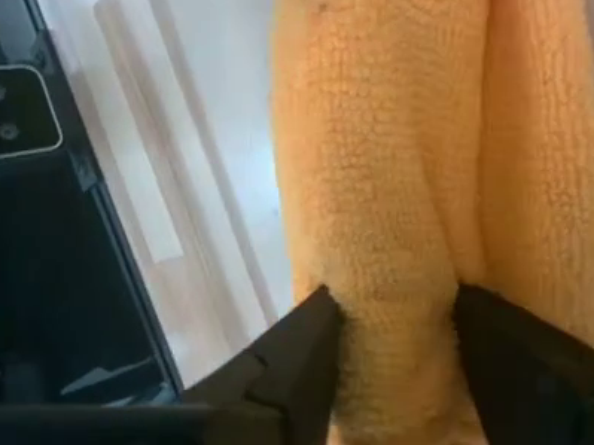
Operator: how far away is the surface at column 167, row 104 from the camera in this shot
Robot: ~19.3 cm
Operator: how far apart the surface at column 122, row 259 and the surface at column 438, row 106
Robot: ~22.3 cm
Operator: What distance separates the surface at column 392, row 39 from the surface at column 140, row 423?
Robot: ~7.2 cm
Operator: Say whether the surface at column 122, row 259 is located less than 60 cm from the camera that shot this. Write 1 for yes and 0 for no.
Robot: 1
Operator: So how far away from us is the surface at column 392, row 39 in this picture?
Robot: ~8.3 cm
Operator: From the viewpoint of this shot, is the surface at column 438, row 106 under 10 cm away? Write 1 for yes and 0 for no.
Robot: 1
Operator: Which lies at a shorter distance from the camera: the surface at column 210, row 157 or the surface at column 130, row 204?
Robot: the surface at column 210, row 157
